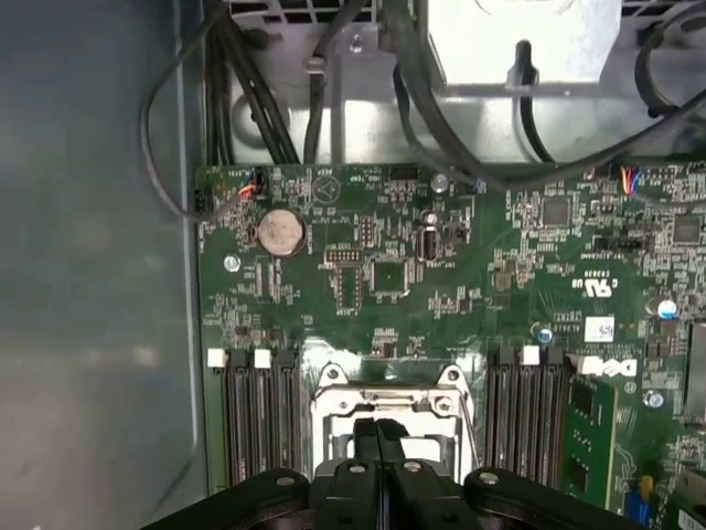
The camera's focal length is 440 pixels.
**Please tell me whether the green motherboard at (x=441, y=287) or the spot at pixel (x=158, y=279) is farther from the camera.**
the green motherboard at (x=441, y=287)

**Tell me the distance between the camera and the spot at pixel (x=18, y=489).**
about 102 mm

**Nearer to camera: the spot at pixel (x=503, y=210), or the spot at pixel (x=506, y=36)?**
the spot at pixel (x=506, y=36)

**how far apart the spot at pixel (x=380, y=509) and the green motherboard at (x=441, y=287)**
about 113 mm

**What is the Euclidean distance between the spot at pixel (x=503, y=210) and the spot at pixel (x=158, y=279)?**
about 149 mm

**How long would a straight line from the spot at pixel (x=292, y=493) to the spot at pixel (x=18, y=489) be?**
about 65 mm

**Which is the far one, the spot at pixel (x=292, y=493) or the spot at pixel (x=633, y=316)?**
the spot at pixel (x=633, y=316)

